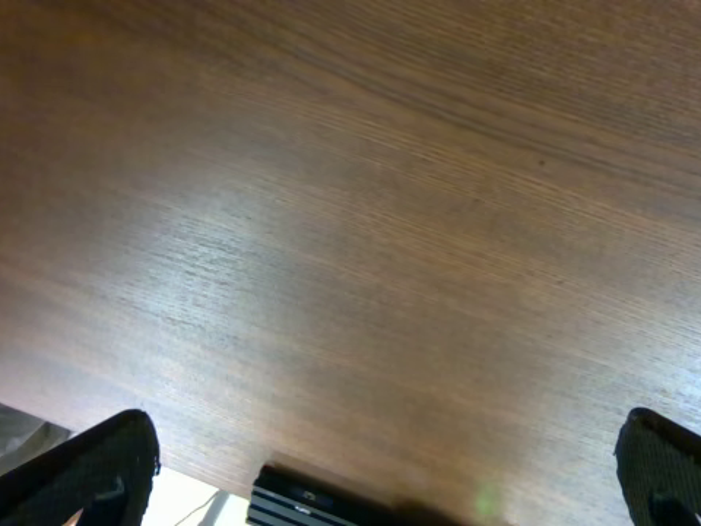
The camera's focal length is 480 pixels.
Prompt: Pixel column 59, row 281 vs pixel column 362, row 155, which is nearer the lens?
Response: pixel column 362, row 155

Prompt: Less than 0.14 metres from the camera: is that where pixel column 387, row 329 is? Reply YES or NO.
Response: NO

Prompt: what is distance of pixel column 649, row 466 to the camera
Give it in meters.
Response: 0.080 metres

